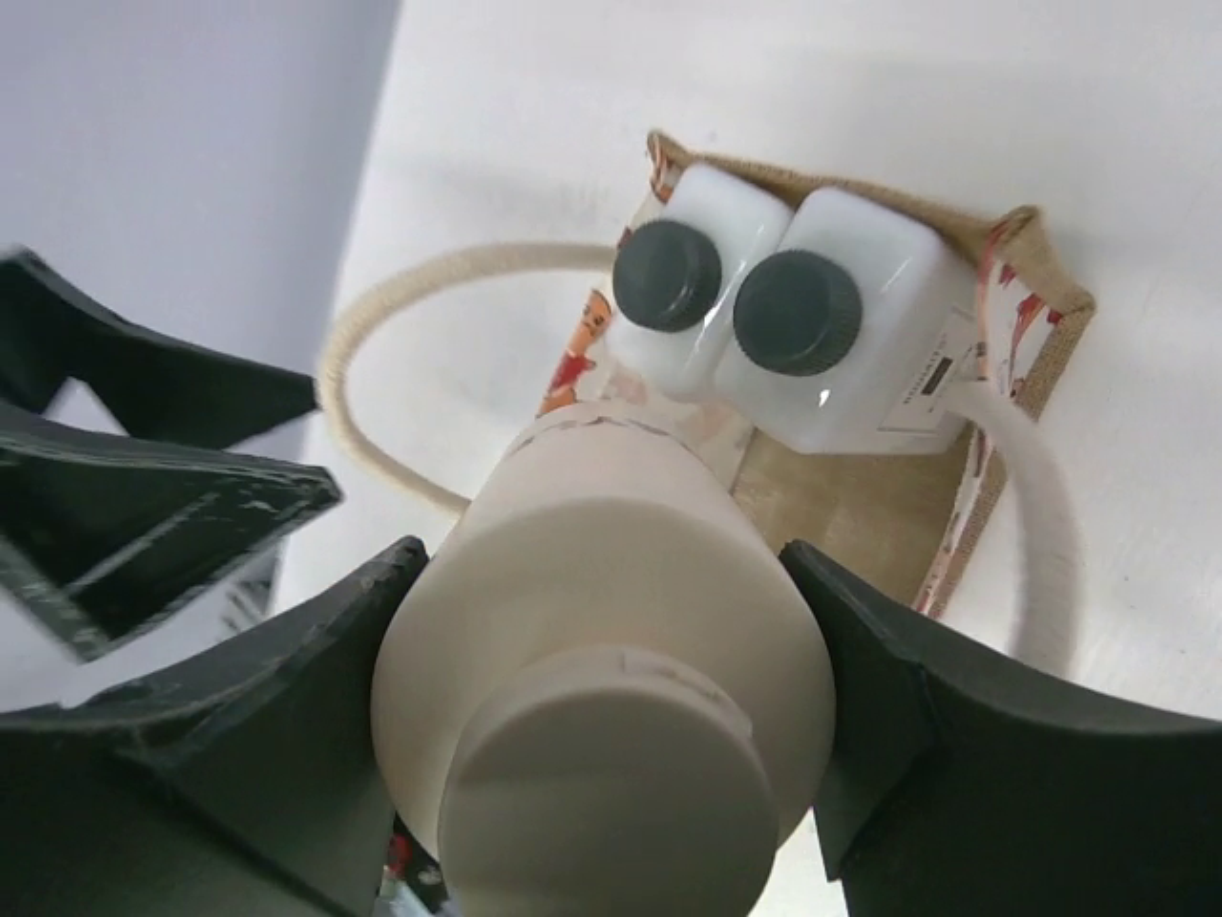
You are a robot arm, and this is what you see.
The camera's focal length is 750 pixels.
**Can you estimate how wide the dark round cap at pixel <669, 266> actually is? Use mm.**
Approx. 36 mm

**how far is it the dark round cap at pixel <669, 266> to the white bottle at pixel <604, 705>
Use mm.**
Approx. 184 mm

